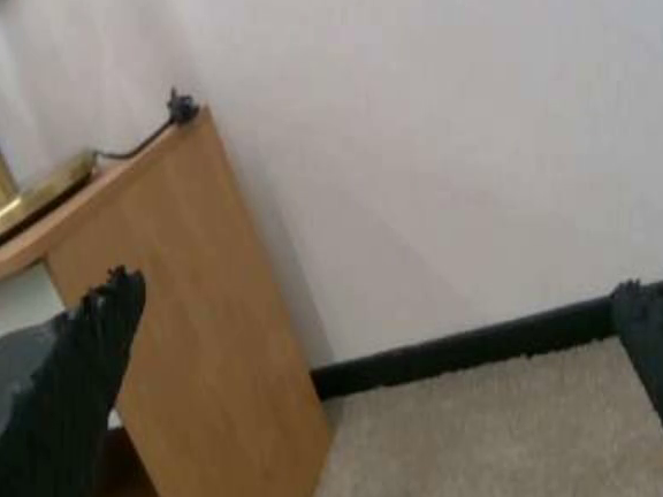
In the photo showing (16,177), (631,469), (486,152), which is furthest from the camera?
(16,177)

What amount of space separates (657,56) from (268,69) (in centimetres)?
48.4

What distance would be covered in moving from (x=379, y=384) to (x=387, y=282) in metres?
0.147

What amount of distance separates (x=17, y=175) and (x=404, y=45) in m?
0.743

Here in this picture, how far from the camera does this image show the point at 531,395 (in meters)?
0.758

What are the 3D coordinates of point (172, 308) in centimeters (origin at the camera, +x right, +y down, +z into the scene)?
(-18.1, 5.2, 63.5)

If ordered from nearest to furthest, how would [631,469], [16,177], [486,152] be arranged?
[631,469]
[486,152]
[16,177]

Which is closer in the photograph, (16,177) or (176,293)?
(176,293)

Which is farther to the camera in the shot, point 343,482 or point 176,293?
point 343,482

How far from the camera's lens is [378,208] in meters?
0.818

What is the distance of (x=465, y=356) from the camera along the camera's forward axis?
2.795 ft

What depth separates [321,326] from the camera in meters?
0.922

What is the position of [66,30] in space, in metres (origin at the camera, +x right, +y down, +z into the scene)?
(-0.417, -0.256, 0.894)

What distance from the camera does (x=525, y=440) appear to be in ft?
2.315

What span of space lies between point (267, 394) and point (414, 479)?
0.217m

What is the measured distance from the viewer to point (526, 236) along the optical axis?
759 mm

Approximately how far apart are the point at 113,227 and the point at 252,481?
293 mm

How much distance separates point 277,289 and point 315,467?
20.8cm

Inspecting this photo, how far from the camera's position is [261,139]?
0.842m

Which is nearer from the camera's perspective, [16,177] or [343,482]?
[343,482]

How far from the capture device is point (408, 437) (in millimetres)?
808

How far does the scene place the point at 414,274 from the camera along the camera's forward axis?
834 mm

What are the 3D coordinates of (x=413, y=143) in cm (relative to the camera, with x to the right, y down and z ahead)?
(11.2, -10.5, 76.7)
